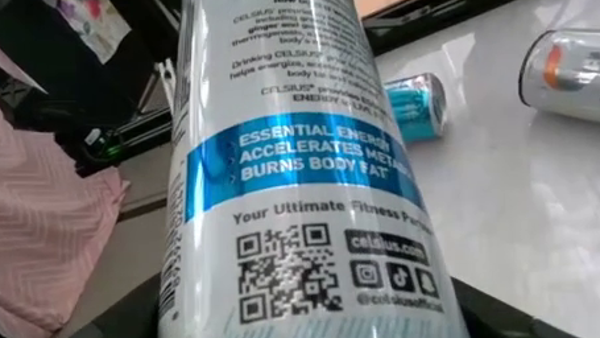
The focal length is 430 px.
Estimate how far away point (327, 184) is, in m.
0.073
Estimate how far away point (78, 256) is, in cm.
210.6
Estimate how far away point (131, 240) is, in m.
2.175
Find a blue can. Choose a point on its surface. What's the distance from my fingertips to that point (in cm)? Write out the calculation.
Where the fingertips would meet: pixel (303, 286), depth ~ 10.9 cm
Blue can: pixel (416, 91), depth ~ 33.6 cm
Forward = object depth - fingertip depth = 33.6 - 10.9 = 22.7 cm
Right of the fingertips ~ 11.1 cm
Down from the fingertips ~ -11.5 cm
Total distance = sqrt(forward**2 + right**2 + down**2) = sqrt(22.7**2 + 11.1**2 + (-11.5)**2) = 27.8 cm
